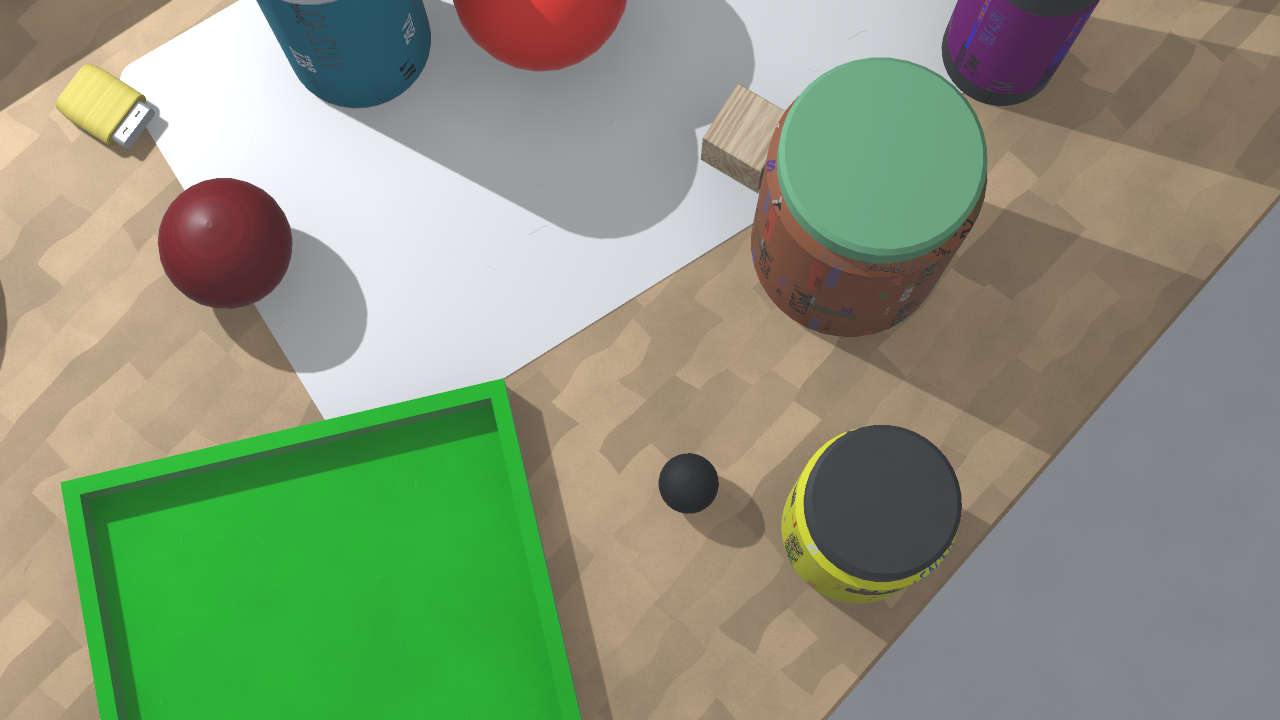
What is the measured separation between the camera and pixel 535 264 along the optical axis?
76.5cm

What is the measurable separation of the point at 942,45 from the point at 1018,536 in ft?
3.169

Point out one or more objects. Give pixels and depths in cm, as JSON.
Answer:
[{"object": "ball", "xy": [225, 243], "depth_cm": 71.1}]

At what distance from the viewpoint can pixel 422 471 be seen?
0.743m

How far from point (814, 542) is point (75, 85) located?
394 mm

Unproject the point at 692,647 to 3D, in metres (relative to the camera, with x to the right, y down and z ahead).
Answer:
(0.022, 0.123, 0.729)

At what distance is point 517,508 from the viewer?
0.725 m

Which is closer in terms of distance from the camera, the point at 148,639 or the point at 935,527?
the point at 935,527

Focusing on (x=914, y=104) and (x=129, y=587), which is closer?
(x=914, y=104)

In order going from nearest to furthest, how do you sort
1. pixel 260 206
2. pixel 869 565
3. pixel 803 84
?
pixel 869 565 < pixel 260 206 < pixel 803 84

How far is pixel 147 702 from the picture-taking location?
72.2 cm

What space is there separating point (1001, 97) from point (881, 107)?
145 mm

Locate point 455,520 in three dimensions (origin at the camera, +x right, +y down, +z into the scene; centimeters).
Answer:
(-8.0, 7.0, 73.8)

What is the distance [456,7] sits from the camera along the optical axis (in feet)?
2.450

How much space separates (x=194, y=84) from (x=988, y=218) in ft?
1.208

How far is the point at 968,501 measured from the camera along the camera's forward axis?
2.436 feet

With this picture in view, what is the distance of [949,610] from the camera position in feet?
5.420

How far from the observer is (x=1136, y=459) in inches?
66.26
